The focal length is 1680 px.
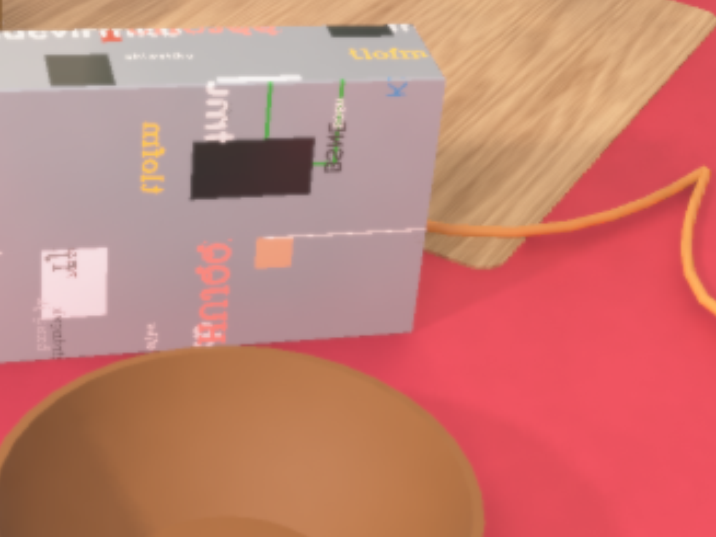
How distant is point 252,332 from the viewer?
573 millimetres

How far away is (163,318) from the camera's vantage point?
56.0 centimetres

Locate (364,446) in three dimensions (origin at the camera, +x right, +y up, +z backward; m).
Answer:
(0.002, -0.052, -0.494)

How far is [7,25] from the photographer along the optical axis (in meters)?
0.75

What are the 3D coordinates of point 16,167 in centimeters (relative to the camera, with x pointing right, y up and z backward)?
(-10.3, 3.1, -51.5)

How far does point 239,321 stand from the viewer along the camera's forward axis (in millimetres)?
569

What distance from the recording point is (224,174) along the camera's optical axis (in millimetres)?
535

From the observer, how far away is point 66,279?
54.3 cm

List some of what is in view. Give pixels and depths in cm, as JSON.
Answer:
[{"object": "bowl", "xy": [231, 527], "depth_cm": 49.4}, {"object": "box", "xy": [139, 189], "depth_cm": 53.0}]

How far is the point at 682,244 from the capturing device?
2.124 ft

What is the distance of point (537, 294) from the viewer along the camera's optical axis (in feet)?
2.03
